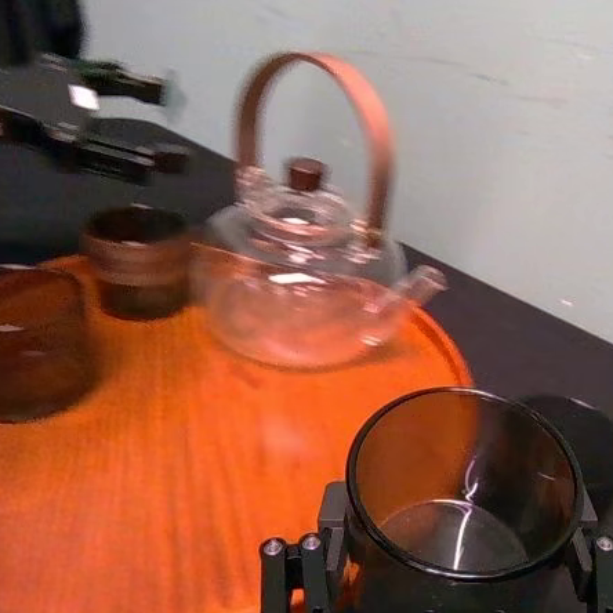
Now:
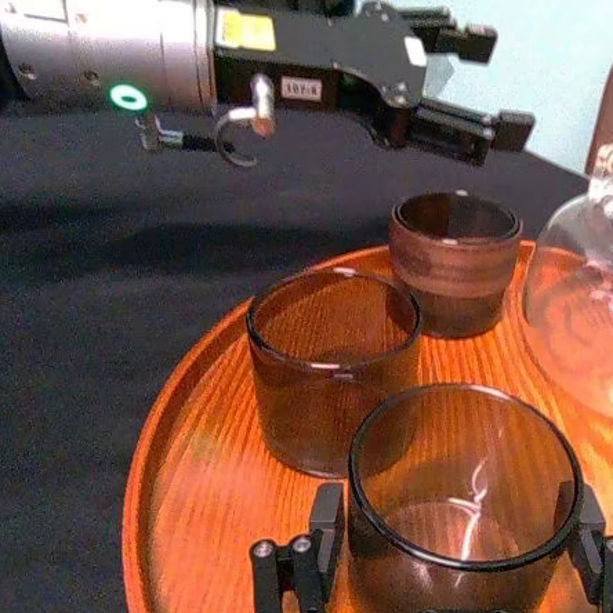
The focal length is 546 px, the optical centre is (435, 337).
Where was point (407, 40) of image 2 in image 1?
[72, 88]
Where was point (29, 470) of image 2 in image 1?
out of view
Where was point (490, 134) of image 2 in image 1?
[150, 162]
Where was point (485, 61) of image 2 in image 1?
[157, 102]
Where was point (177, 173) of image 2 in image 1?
out of view
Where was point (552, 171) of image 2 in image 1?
hidden
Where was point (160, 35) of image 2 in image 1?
out of view
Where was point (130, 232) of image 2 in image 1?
out of view
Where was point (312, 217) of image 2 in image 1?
[26, 233]
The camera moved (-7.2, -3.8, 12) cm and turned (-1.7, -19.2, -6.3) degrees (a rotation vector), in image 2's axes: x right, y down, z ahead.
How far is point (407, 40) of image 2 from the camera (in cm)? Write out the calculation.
Same point in image 1: (72, 88)
Lens distortion: small
Without the rotation = (72, 88) rotated by (1.7, 19.2, 6.3) degrees = (317, 79)
Disparity in x = 317 - 407 = -90 px
Pixels from centre = 317 - 435 = -118 px
Depth = (focal length * move right - pixels from centre * move ahead) / disparity = (546 * (-7.2) - (-118) * 12) / (-90) = (-3931.2 - (-1416)) / (-90) = -2515.2 / (-90) = 27.9 cm
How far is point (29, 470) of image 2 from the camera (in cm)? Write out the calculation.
Same point in image 1: out of view, so can't triangulate
Depth ~ 21.2 cm
